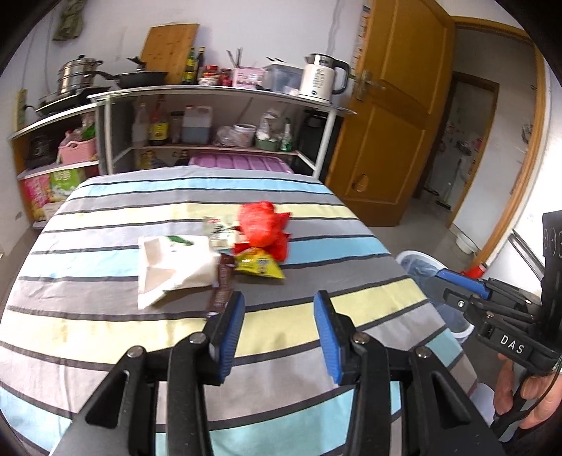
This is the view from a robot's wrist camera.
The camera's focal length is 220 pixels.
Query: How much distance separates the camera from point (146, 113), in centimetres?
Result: It's roughly 83.8 cm from the lens.
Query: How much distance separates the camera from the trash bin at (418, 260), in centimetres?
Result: It's roughly 44.7 cm from the lens.
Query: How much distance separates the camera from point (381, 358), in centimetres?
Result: It's roughly 6.3 cm from the lens.
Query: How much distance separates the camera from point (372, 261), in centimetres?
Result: It's roughly 30.5 cm from the lens.
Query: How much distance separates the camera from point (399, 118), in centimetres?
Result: It's roughly 99.1 cm from the lens.
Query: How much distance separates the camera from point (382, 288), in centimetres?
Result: It's roughly 26.3 cm from the lens.
